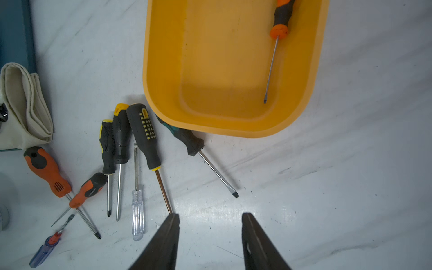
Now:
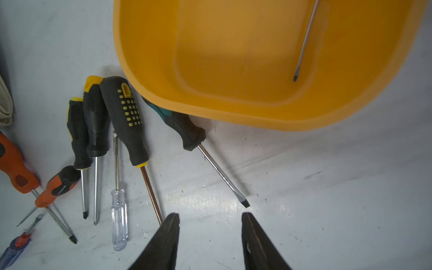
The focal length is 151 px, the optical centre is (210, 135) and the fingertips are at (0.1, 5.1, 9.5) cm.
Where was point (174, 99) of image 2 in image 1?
[181, 120]
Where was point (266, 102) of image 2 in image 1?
[247, 119]
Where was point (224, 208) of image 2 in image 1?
[220, 200]
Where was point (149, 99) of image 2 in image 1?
[163, 119]
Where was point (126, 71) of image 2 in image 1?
[148, 100]
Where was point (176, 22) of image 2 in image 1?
[181, 66]
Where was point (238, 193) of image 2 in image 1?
[230, 187]
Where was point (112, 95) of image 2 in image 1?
[135, 117]
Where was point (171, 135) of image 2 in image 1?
[178, 145]
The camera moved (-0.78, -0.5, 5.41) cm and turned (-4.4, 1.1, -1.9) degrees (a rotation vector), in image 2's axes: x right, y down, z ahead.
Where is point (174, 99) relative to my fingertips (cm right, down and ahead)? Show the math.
Same point in image 1: (181, 120)
Lens distortion: small
With the camera's turn undone = (181, 120) rotated by (4.4, -1.1, 1.9) degrees = (178, 107)
Disparity in y = 107 − 99 = 8 px, too small to triangulate
Depth by eye ≈ 10.4 cm
Right of the camera ≈ -2.5 cm
Down from the camera ≈ -2.3 cm
Offset = (right, down, depth) − fingertips = (-2.5, -2.3, 10.4) − (0.1, 5.1, 9.5) = (-2.6, -7.4, 0.9) cm
Is that point where the fingertips would close? no
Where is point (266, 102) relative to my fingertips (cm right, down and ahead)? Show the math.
Same point in image 1: (247, 119)
Lens distortion: small
With the camera's turn undone = (247, 119) rotated by (4.4, -1.1, 1.9) degrees = (245, 108)
Disparity in x = 245 − 266 = -21 px
Pixels from centre = 245 − 210 = 35 px
Depth = (focal length × move right − pixels from centre × move ahead) / disparity = (151 × (-0.78) − 35 × 5.41) / (-21) = (-117.78 − 189.35) / (-21) = -307.13 / (-21) = 14.6 cm
Right of the camera ≈ 5.5 cm
Down from the camera ≈ -2.9 cm
Offset = (right, down, depth) − fingertips = (5.5, -2.9, 14.6) − (0.1, 5.1, 9.5) = (5.4, -8.0, 5.1) cm
Is that point where the fingertips would close? no
